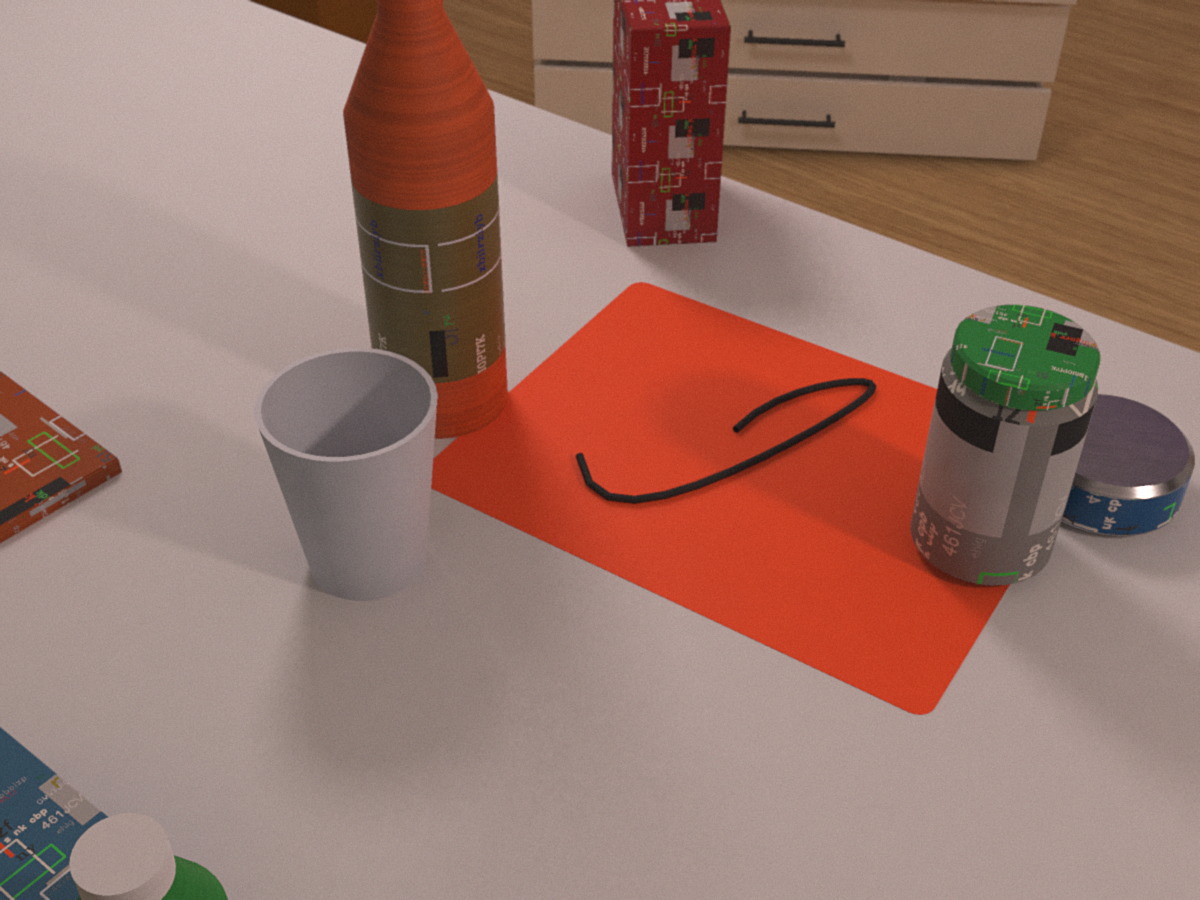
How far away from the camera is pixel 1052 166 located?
250.1 centimetres

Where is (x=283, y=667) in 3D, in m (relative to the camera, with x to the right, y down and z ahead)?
(-0.152, 0.104, 0.695)

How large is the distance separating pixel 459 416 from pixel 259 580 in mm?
149

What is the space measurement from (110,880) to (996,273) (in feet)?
6.560

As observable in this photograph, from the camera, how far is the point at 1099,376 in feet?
2.859

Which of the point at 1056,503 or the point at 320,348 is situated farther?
the point at 320,348

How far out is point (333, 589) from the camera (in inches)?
28.62

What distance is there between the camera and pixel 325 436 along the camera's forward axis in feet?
2.407

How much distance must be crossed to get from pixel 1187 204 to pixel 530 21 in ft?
4.323

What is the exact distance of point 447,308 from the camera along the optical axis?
767 mm

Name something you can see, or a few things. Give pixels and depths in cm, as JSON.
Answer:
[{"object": "can", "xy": [1129, 470], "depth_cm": 75.3}]

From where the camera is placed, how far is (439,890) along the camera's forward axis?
0.604m

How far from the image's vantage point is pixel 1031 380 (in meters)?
0.655

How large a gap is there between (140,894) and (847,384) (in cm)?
53.2

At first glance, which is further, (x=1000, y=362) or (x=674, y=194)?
(x=674, y=194)

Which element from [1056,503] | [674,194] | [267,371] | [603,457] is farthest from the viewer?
[674,194]

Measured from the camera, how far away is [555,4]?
7.810 feet

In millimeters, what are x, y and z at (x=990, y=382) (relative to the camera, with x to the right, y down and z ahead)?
(178, -31, 660)
